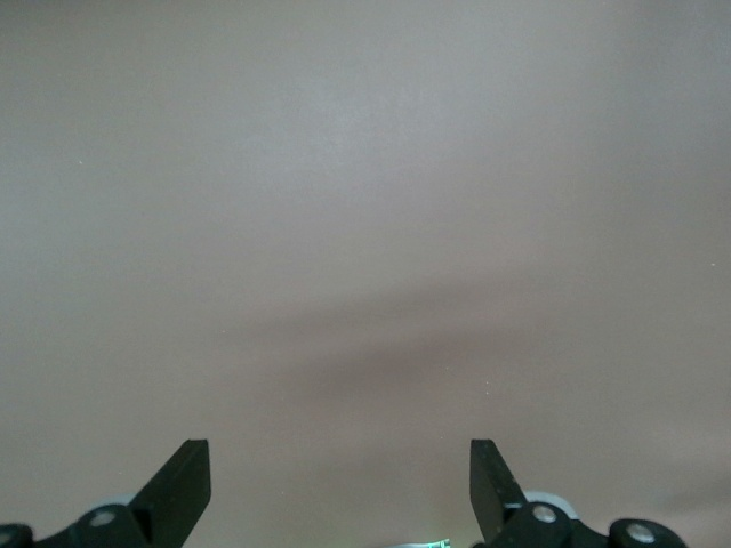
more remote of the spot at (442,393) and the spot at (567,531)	spot at (442,393)
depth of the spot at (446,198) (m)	0.577
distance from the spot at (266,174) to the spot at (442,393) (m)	0.385
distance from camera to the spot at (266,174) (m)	0.571
